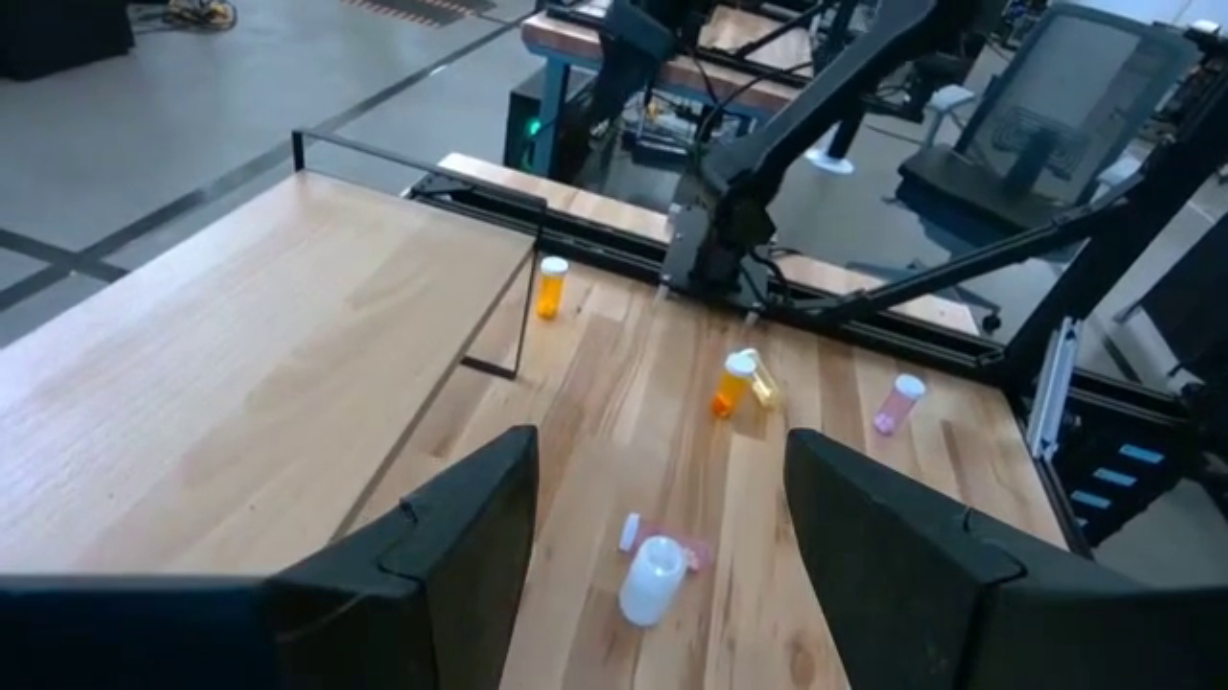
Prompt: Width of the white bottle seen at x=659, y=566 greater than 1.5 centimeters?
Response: yes

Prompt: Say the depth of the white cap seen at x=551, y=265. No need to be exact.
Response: 64 centimeters

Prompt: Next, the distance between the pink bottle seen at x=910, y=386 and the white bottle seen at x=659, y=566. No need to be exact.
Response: 34 centimeters

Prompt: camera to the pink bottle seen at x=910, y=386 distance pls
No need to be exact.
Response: 58 centimeters

